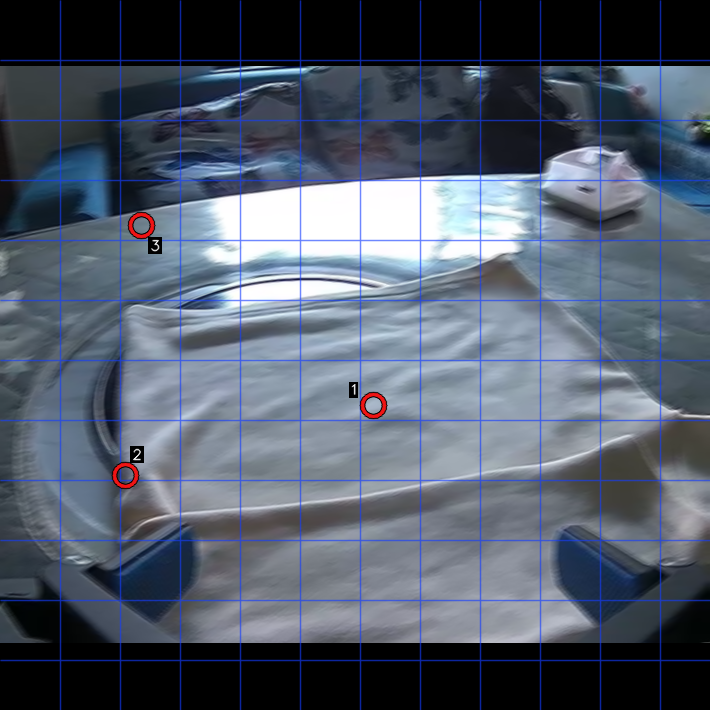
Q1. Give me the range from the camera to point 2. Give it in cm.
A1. roughly 23.5 centimetres

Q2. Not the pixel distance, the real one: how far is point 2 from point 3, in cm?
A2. roughly 36.0 centimetres

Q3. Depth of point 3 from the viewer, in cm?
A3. roughly 52.4 centimetres

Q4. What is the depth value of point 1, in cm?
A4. roughly 28.7 centimetres

